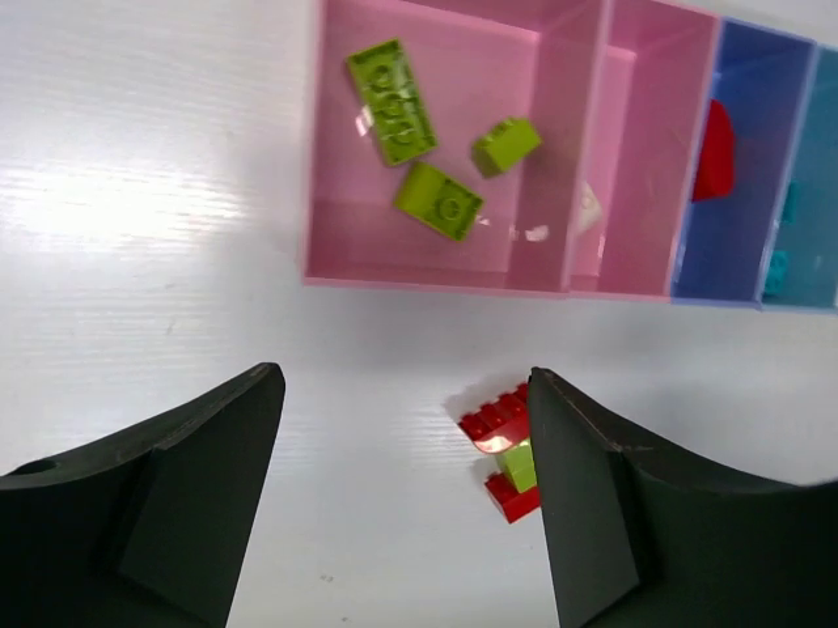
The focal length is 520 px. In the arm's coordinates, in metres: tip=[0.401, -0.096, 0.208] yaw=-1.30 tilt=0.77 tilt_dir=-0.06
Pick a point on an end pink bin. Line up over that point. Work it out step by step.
End pink bin: pixel (589, 49)
Where the gripper would land: (321, 297)
Gap right in the image ≈ 0.141 m
Gap up in the image ≈ 0.141 m
Image right, in the arm's axes = (cos(yaw), sin(yaw)) = (cos(-1.30), sin(-1.30)) = (0.267, -0.964)
Image up, in the arm's axes = (-sin(yaw), cos(yaw)) = (0.964, 0.267)
Move = gap right · image right + gap up · image up = 0.141 · (0.267, -0.964) + 0.141 · (0.964, 0.267) = (0.174, -0.098) m
Goal = tip + move = (0.401, -0.096) + (0.174, -0.098) = (0.575, -0.194) m
Distance to move = √(0.174² + (-0.098)²) = 0.200 m
Already lined up (within 0.02 m)? 0.200 ≥ 0.02, so no
